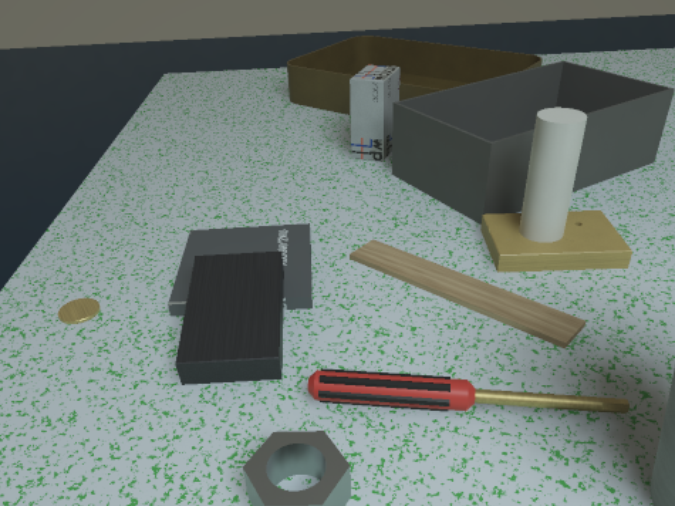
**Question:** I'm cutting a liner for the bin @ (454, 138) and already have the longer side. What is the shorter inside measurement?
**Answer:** 9 centimeters

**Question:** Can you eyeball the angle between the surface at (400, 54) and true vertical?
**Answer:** 0 degrees

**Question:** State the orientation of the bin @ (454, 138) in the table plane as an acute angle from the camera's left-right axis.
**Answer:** 32 degrees

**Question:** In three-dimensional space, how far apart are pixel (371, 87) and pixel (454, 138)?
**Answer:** 9 centimeters

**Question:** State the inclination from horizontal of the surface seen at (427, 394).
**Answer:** 53 degrees

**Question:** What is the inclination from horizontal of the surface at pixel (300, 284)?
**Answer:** 0 degrees

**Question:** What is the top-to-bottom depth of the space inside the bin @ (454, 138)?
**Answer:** 5 centimeters

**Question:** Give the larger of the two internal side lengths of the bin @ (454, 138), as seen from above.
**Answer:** 16 centimeters

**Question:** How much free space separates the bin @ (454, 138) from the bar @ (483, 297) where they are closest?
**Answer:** 6 centimeters

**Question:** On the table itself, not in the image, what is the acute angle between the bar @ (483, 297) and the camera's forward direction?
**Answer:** 48 degrees

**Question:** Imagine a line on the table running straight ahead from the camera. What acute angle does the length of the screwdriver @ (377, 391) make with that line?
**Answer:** 81 degrees

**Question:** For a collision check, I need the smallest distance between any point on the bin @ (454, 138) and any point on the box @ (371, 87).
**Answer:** 2 centimeters

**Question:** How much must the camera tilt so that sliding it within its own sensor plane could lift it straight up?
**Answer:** 31 degrees

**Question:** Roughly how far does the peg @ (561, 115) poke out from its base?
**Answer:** 7 centimeters

